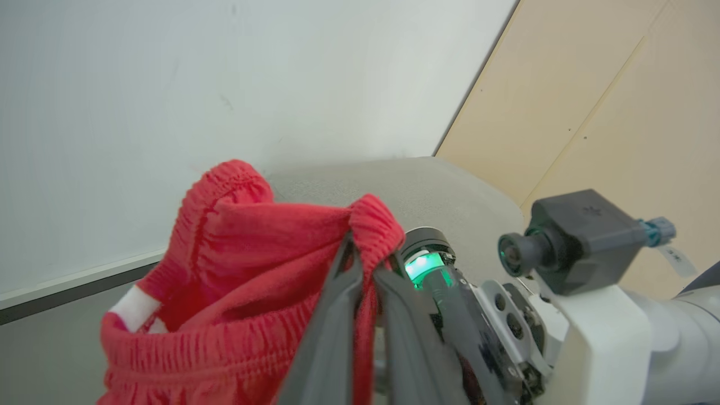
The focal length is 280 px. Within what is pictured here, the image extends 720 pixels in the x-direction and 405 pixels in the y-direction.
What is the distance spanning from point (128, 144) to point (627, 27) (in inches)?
60.01

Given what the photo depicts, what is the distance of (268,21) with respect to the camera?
1.738 ft

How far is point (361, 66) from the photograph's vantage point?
80.0cm

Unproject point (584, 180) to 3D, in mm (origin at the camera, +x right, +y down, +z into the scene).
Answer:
(1077, -161, 1289)

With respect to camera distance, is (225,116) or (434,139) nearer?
(225,116)

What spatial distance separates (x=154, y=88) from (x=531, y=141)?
1503 millimetres

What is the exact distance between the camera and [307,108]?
73.4 centimetres

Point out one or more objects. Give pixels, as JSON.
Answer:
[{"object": "red elastic hem", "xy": [368, 225]}]

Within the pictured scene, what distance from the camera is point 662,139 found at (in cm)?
85.8

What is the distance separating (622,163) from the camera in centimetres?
118.3

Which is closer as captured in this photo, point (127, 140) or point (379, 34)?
point (127, 140)

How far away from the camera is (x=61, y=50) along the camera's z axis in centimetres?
33.8

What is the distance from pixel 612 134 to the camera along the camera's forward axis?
1.156 meters

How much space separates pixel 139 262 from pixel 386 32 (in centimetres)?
88.1

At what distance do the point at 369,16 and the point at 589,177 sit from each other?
4.134 ft

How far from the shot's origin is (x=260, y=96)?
0.608m

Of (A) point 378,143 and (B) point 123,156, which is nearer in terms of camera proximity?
(B) point 123,156

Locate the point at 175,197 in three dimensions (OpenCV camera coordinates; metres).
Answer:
(-0.398, -0.036, 0.584)
